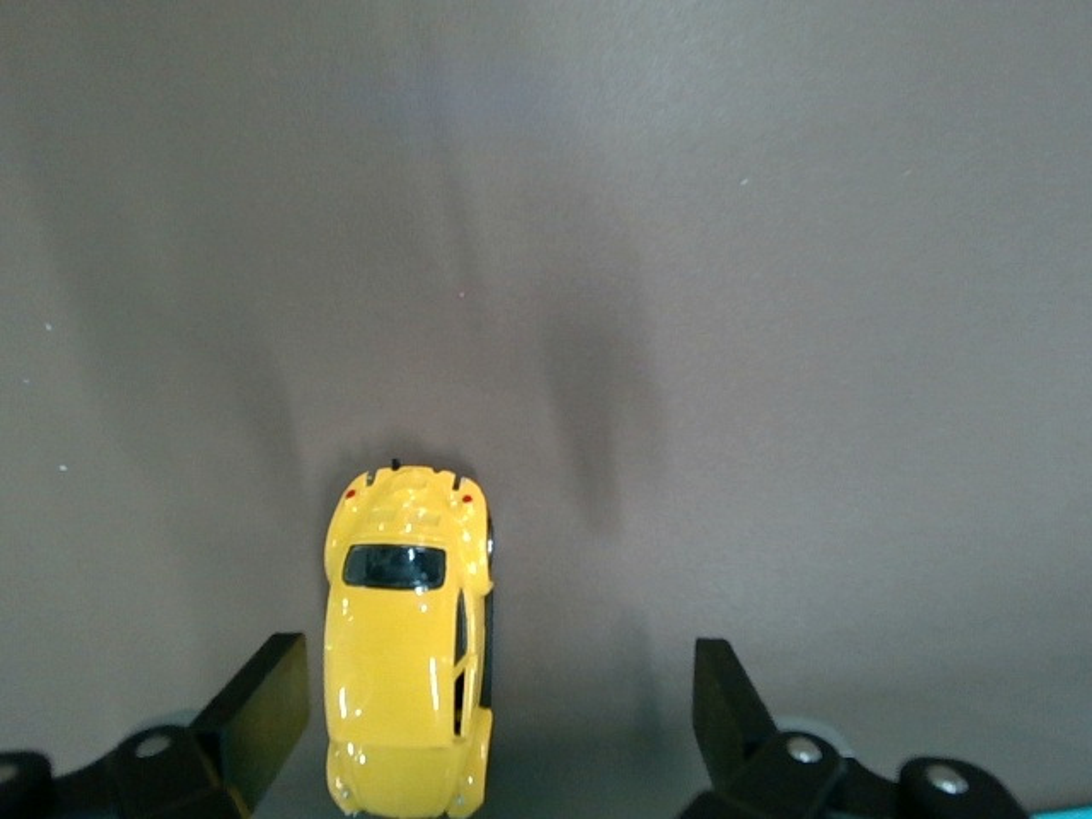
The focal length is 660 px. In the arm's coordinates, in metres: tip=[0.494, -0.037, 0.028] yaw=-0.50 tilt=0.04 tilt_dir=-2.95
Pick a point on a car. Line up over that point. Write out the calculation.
Car: at (406, 640)
Where the gripper would land: (516, 592)
Offset right in the image ~ -0.025 m
Offset up in the image ~ 0.002 m
Image right, in the arm's axes = (cos(yaw), sin(yaw)) = (cos(-0.50), sin(-0.50)) = (0.878, -0.479)
Image up, in the arm's axes = (-sin(yaw), cos(yaw)) = (0.479, 0.878)
Move = offset right * image right + offset up * image up = -0.025 * (0.878, -0.479) + 0.002 * (0.479, 0.878) = (-0.021, 0.014) m
Target = tip + move = (0.494, -0.037) + (-0.021, 0.014) = (0.473, -0.023) m
Distance to move = sqrt((-0.021)**2 + 0.014**2) = 0.025 m
Lined up to begin with (within 0.02 m)? 0.025 >= 0.02, so no
